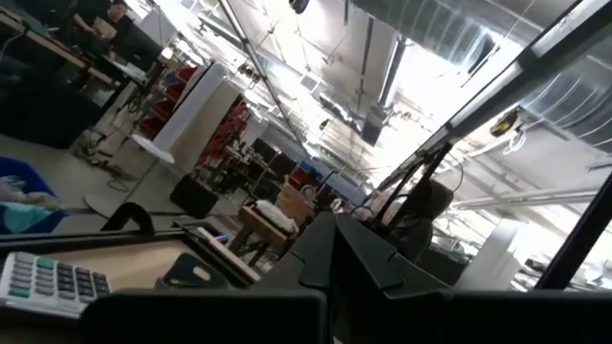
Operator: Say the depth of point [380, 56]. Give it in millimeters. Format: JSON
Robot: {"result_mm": 3896}
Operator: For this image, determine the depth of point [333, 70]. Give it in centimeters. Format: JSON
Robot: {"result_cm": 494.5}
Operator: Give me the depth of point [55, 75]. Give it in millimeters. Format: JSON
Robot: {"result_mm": 3110}
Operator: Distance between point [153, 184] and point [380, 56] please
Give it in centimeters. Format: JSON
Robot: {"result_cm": 343.3}
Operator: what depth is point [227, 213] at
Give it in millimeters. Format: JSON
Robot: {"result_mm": 5036}
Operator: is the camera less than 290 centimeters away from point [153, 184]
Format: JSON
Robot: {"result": false}
